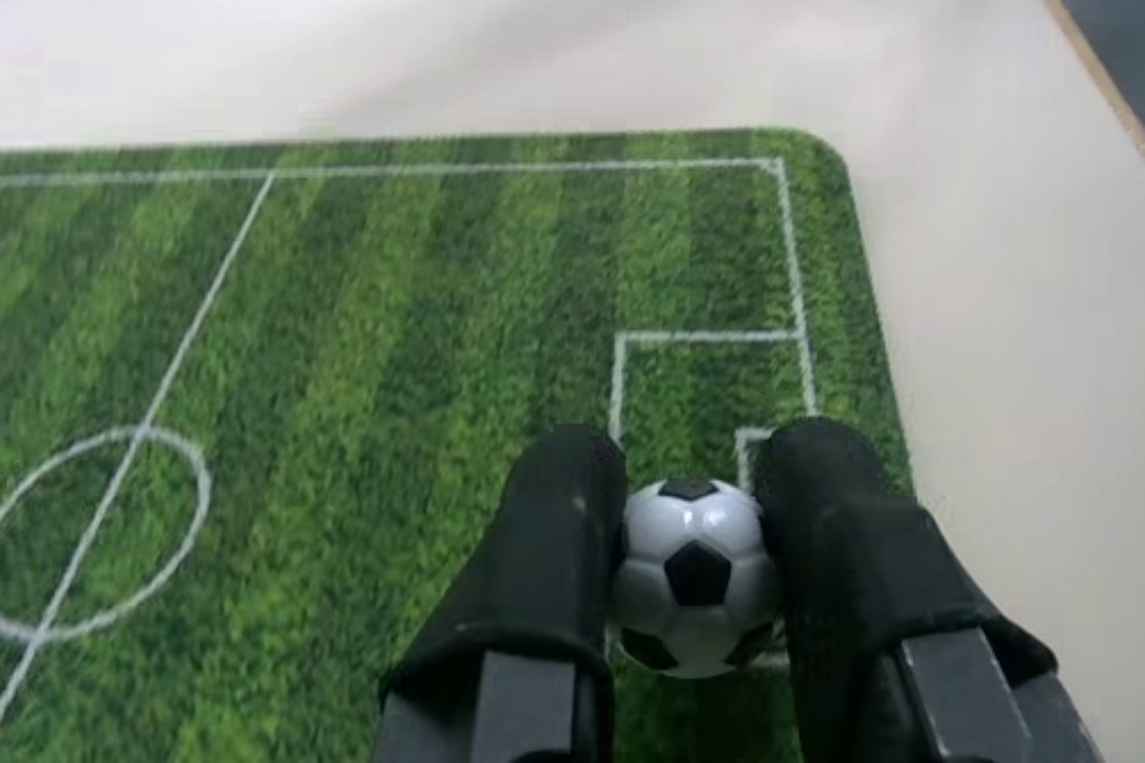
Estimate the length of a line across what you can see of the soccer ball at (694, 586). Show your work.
Real span ≈ 2.1 cm
Edges: (694, 481), (694, 677)
Apparent span = 677 − 481 = 196 px
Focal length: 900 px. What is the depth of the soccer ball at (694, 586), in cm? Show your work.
Depth = focal length × real span / apparent span = 900 × 2.1 / 196 = 9.6 cm
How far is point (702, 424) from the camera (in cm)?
13.5
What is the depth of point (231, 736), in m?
0.109
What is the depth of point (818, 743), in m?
0.073
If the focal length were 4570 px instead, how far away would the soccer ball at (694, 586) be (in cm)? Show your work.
Depth = focal length × real span / apparent span = 4570 × 2.1 / 196 = 49.0 cm
